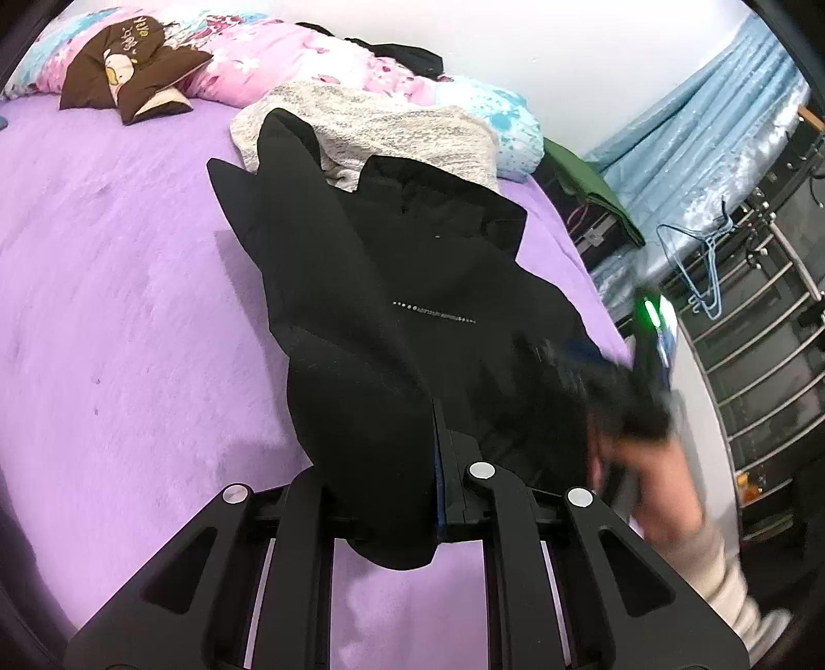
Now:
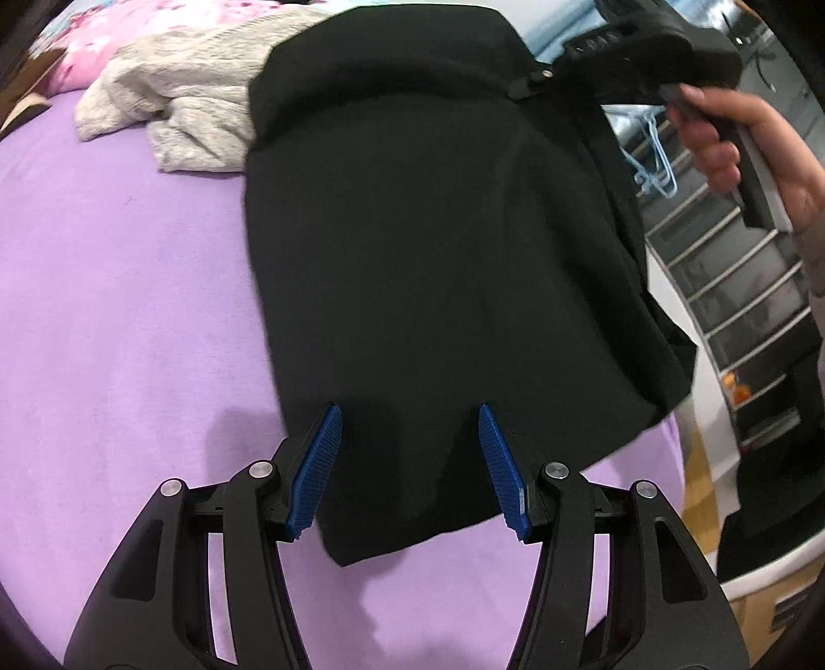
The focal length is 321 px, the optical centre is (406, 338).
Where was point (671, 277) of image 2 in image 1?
[707, 381]
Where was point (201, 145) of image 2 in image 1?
hidden
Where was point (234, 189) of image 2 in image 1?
hidden
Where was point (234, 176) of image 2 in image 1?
hidden
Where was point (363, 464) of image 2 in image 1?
hidden
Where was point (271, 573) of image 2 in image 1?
on the gripper
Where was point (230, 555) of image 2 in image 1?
on the gripper
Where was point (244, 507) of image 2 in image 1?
on the gripper
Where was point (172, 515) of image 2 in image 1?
on the gripper
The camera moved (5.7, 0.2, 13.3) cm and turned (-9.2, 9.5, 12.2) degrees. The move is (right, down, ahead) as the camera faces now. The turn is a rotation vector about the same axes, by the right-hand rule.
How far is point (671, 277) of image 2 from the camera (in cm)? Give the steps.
Same point in image 1: (707, 381)
Lens distortion: too large to triangulate
Depth by eye ≈ 75.0 cm
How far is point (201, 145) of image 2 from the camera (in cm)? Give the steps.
Same point in image 1: hidden, so can't triangulate
Depth by eye ≈ 24.7 cm
